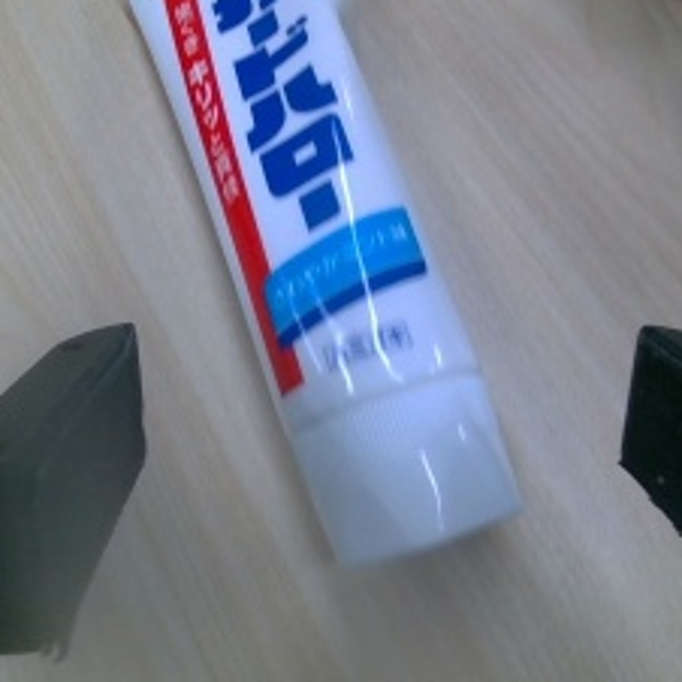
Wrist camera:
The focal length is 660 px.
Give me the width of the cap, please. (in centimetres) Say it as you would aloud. three centimetres
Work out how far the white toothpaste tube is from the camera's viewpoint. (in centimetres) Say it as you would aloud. eleven centimetres
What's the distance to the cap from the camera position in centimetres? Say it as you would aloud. eleven centimetres
